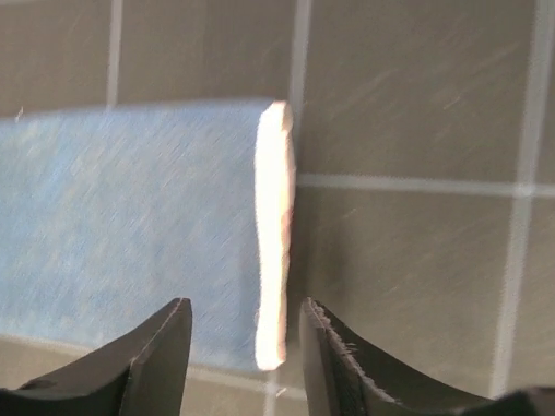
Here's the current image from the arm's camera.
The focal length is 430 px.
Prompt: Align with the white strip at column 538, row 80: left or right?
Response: Right

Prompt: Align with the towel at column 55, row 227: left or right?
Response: Left

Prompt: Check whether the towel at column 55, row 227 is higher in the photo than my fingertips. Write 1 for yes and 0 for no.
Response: 1

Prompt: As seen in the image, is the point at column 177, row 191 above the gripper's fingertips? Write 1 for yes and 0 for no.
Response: 1

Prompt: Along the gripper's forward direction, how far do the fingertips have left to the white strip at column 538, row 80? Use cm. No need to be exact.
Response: ~9 cm

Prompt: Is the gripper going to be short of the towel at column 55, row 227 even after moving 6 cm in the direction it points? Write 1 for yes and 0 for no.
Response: 1

